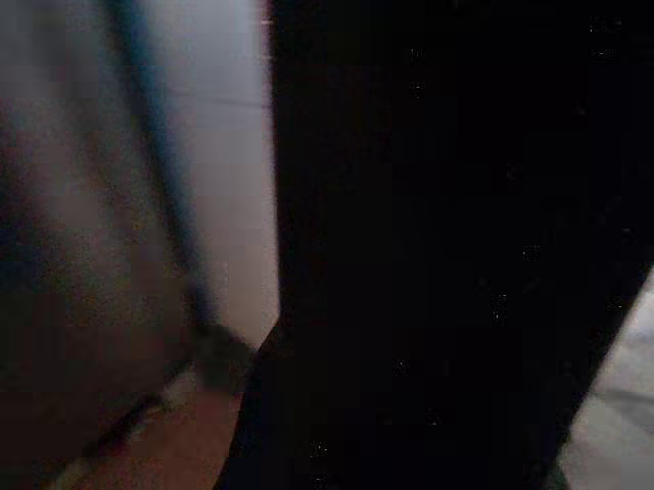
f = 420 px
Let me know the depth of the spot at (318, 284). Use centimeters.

6.2 centimeters

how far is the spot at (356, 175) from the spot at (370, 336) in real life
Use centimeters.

2.4 centimeters

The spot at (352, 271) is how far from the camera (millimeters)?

61 millimeters

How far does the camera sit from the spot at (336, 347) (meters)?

0.065 meters

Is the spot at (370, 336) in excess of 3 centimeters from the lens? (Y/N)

Y

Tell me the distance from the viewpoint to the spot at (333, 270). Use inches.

2.4 inches

